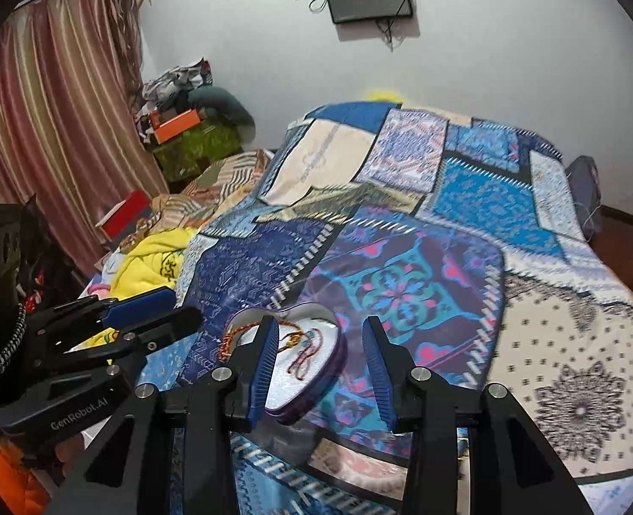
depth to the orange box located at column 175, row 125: 121.3 cm
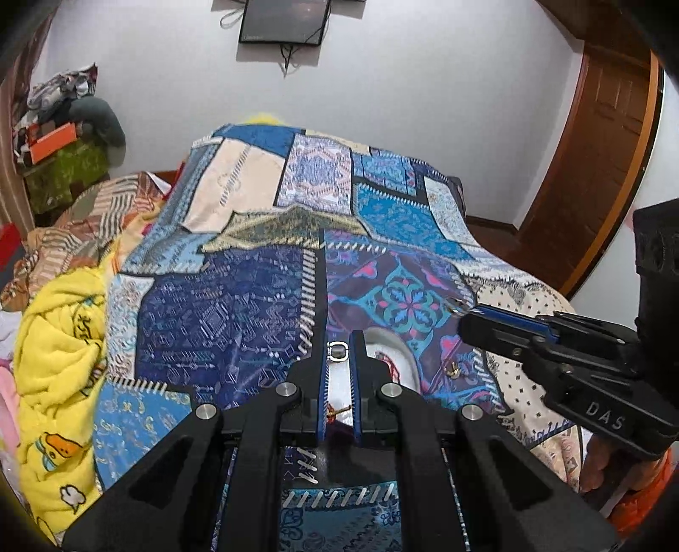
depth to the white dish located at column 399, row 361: 20.2 cm
